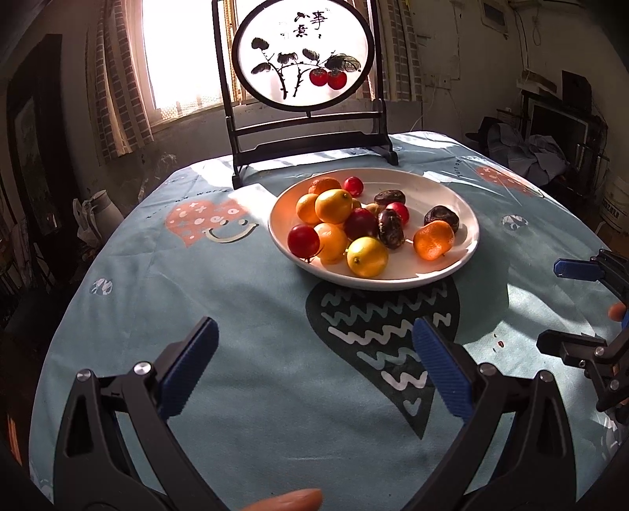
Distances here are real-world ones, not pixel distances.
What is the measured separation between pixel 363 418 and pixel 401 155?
54.9 centimetres

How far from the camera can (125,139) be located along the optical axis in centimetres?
77.5

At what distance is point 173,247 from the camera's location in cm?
30.1

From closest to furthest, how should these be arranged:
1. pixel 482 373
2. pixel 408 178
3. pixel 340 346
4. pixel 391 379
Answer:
1. pixel 482 373
2. pixel 391 379
3. pixel 340 346
4. pixel 408 178

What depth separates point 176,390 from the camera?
6.5cm

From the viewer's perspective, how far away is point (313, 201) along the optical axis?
29.3 centimetres

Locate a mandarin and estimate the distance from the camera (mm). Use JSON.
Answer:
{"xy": [433, 245], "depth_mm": 213}

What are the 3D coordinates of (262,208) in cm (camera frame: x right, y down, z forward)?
(-8.2, -6.4, 37.4)

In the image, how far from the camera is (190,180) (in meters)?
0.54

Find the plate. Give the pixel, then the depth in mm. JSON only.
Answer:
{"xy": [468, 252], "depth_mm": 201}

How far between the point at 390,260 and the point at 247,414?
19.8 centimetres

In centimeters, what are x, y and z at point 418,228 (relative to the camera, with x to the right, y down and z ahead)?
(13.0, -2.6, 28.5)

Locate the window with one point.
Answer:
(177, 51)

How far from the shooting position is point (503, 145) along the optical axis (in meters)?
0.83

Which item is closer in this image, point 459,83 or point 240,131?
point 240,131

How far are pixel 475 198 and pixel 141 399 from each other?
0.44m

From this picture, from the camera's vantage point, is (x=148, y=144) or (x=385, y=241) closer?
(x=385, y=241)

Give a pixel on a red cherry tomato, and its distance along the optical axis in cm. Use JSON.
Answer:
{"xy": [303, 241], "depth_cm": 21.9}

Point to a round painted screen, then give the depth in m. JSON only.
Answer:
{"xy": [303, 59], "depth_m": 0.397}

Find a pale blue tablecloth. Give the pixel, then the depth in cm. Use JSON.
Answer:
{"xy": [256, 354], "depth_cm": 18.1}

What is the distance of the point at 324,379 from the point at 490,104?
5.522 feet

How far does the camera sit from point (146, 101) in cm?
86.0

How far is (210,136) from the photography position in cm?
99.0
